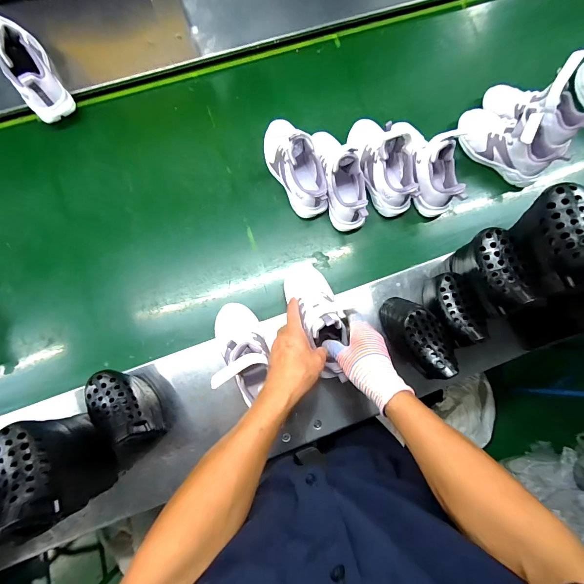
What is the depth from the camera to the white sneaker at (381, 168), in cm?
62.4
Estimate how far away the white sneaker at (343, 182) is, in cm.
60.5
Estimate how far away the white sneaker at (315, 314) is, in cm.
54.0
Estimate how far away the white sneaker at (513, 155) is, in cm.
63.9
